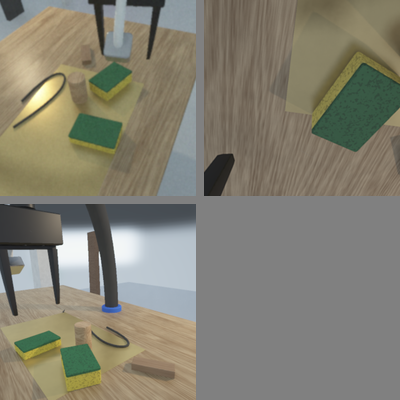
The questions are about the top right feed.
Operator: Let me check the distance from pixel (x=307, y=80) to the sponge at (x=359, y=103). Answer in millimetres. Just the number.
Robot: 67
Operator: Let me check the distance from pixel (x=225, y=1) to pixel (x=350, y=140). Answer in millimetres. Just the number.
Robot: 196
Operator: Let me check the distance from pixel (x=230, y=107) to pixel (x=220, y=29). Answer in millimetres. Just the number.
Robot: 98
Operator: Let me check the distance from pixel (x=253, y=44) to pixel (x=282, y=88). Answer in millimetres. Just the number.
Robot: 60
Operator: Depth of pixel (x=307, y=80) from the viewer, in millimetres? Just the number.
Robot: 241
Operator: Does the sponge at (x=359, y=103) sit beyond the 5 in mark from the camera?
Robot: yep
